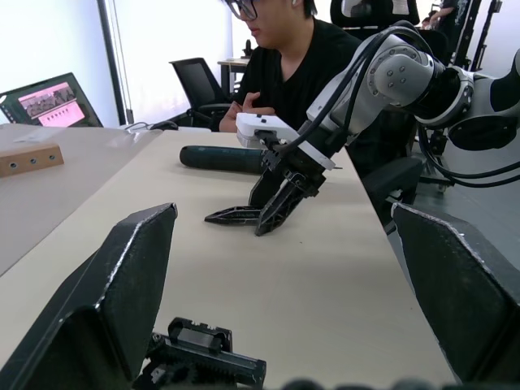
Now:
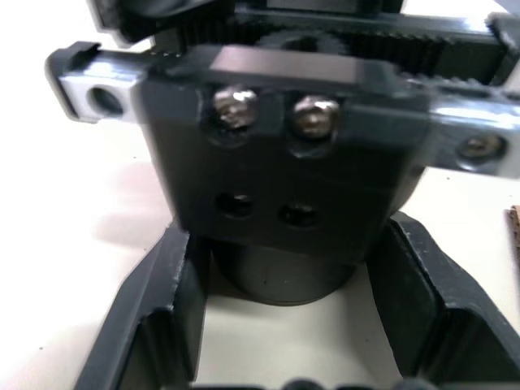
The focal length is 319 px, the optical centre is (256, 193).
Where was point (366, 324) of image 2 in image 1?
out of view
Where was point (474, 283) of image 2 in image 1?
out of view
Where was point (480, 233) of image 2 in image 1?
out of view
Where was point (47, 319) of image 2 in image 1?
out of view
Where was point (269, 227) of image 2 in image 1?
out of view
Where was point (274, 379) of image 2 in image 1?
out of view
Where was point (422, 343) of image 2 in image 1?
out of view
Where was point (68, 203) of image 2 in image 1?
out of view
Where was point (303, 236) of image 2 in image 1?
out of view
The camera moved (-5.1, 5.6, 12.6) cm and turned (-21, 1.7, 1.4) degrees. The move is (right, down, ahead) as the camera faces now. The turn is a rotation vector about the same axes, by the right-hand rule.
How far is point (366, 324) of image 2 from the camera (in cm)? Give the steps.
Same point in image 1: out of view, so can't triangulate
Depth by eye ≈ 8.1 cm
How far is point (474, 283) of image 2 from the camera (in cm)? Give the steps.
Same point in image 1: out of view, so can't triangulate
Depth by eye ≈ 5.9 cm
